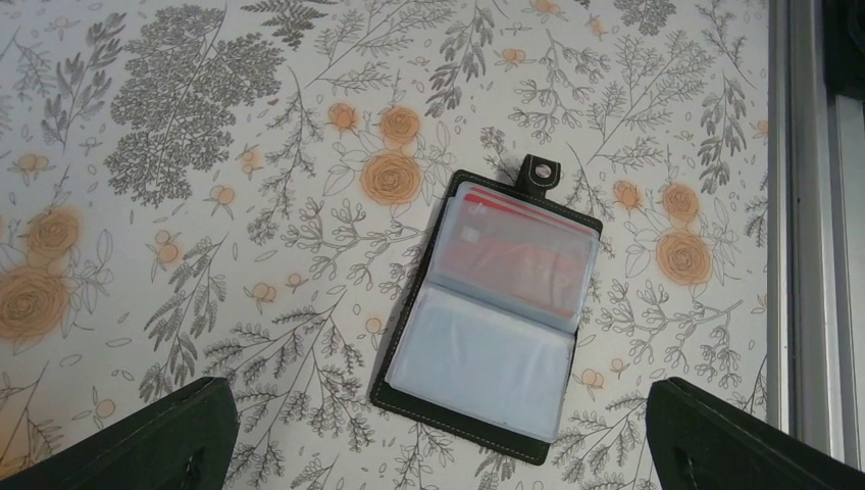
Are the fingers to the right of the card holder near x=490, y=307? (Y/N) Answer: N
If the robot picked up the aluminium rail near x=807, y=204, would it need to carry it left or right to reach the card holder near x=490, y=307? Answer: left
in the image, relative to the red credit card near x=525, y=268, is the aluminium rail near x=807, y=204 left or right? Answer: right
Would the fingertips stop short of being level with the card holder near x=490, y=307 if the gripper moved 0.3 m the way it points? (Y/N) Answer: N
Judging by the image, which way, down or up, should the card holder near x=490, y=307 go to reach the aluminium rail near x=807, y=204? Answer: up
